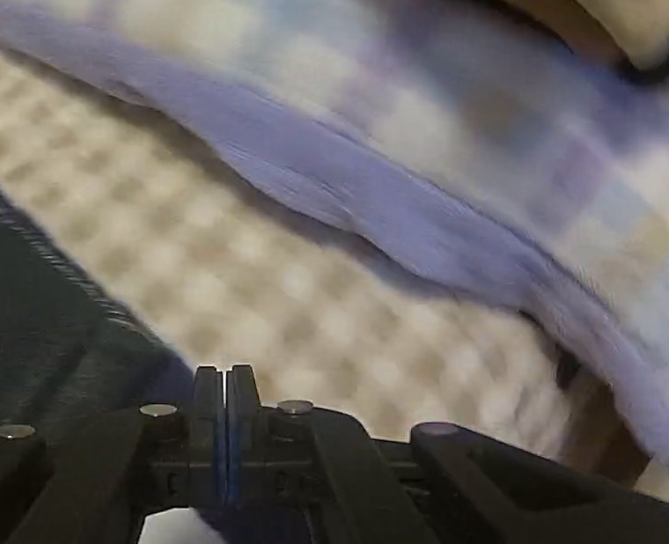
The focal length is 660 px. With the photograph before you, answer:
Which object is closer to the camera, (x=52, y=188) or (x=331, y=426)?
(x=331, y=426)

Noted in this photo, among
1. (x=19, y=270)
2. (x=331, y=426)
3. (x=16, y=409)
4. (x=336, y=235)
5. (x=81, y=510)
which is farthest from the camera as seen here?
(x=336, y=235)

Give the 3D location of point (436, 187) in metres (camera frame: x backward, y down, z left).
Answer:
(-0.195, -0.025, -0.031)

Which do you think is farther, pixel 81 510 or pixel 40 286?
pixel 40 286

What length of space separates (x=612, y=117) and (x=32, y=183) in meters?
0.21

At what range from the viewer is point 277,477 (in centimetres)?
9.8

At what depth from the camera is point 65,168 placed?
240 millimetres

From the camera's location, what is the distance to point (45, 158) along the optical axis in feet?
0.79

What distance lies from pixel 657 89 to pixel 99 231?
0.20 m

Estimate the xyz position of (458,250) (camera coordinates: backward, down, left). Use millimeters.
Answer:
(-207, -6, -40)

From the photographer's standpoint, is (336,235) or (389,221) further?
(336,235)

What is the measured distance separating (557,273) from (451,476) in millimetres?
138

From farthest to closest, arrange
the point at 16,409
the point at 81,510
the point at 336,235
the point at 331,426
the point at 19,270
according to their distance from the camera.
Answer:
the point at 336,235, the point at 19,270, the point at 16,409, the point at 331,426, the point at 81,510

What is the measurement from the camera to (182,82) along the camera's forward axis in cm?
20.8

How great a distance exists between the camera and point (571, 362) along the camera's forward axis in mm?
253

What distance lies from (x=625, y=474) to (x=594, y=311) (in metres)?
0.15

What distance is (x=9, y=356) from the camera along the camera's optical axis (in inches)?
7.44

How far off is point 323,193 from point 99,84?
10.5cm

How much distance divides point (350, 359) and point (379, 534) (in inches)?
5.88

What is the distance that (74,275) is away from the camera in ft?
0.71

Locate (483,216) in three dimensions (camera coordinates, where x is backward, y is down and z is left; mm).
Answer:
(-197, -16, -46)

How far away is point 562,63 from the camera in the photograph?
0.616 ft

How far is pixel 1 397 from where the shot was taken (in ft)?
0.60
